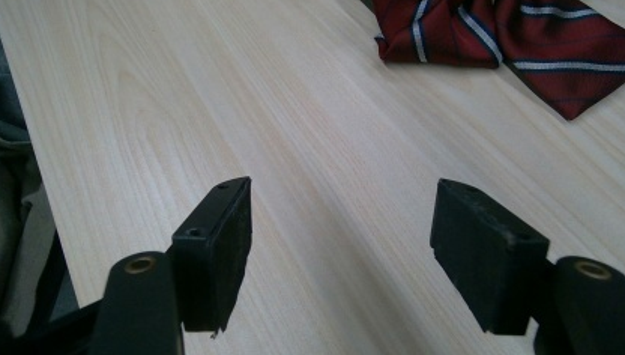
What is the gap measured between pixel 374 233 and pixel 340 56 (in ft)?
0.363

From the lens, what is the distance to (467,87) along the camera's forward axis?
0.607 ft

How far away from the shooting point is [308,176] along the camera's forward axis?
0.176 m

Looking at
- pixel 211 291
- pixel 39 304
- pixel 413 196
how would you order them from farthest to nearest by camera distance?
pixel 39 304
pixel 413 196
pixel 211 291

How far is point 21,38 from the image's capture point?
0.241m

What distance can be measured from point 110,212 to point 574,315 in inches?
8.01

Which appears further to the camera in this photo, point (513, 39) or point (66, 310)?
point (66, 310)

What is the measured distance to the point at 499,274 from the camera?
0.229 ft

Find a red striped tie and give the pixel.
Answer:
[481,33]

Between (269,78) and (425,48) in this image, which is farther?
(269,78)

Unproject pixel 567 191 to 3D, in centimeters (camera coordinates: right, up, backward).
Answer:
(12.4, -0.7, -15.9)

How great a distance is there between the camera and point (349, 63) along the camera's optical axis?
0.198 m

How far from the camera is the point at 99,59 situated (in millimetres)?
224

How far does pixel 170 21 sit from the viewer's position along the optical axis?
0.750 ft

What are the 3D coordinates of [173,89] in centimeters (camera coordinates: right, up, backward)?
(-8.9, 5.6, -20.7)

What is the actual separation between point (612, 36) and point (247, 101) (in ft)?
0.669

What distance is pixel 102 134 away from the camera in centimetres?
20.2

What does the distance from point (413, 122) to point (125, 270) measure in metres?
0.157
